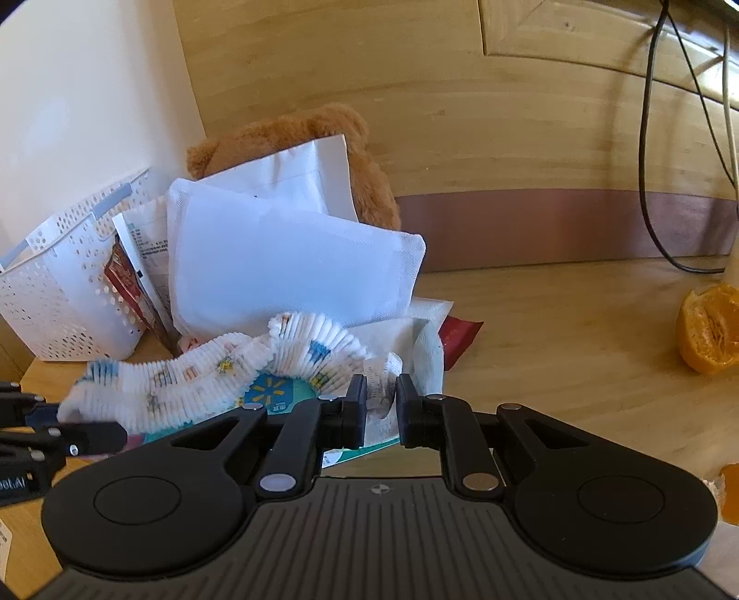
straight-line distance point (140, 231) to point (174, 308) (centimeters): 9.3
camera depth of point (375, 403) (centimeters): 13.1
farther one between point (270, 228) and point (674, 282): point (674, 282)
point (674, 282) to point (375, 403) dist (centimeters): 37.7
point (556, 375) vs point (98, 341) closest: point (556, 375)
